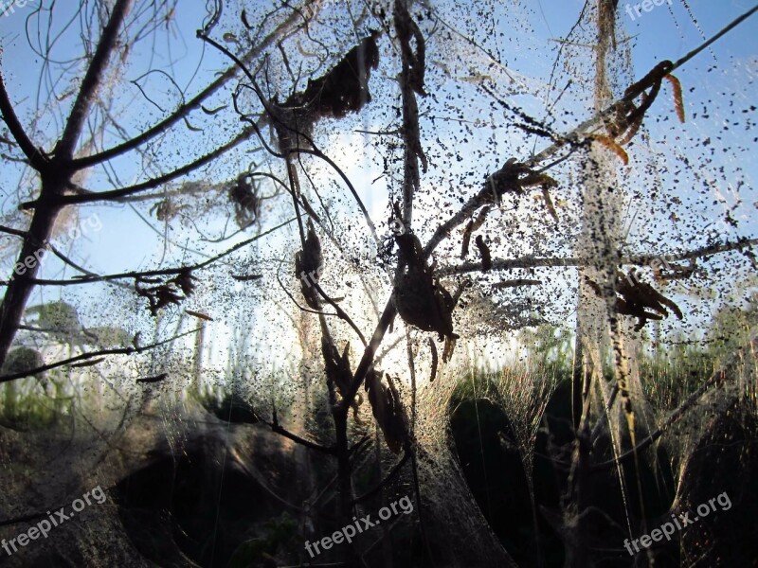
<question>Say which is more distant from the camera: the thin branch fork @ (159,272) or the curled dry leaf @ (421,291). Reply in plain English.</question>
<answer>Probably the thin branch fork.</answer>
<question>Work out how long the curled dry leaf @ (421,291) is. Reply in plain English.</question>
<answer>Looks like 4.2 centimetres.</answer>
<question>In the real world, how wide is the curled dry leaf @ (421,291)? Reply in plain English.</question>
<answer>The curled dry leaf @ (421,291): about 1.9 centimetres.</answer>
<question>How long is the thin branch fork @ (159,272) in reality? Reply in plain English.</question>
<answer>Looks like 13.0 centimetres.</answer>
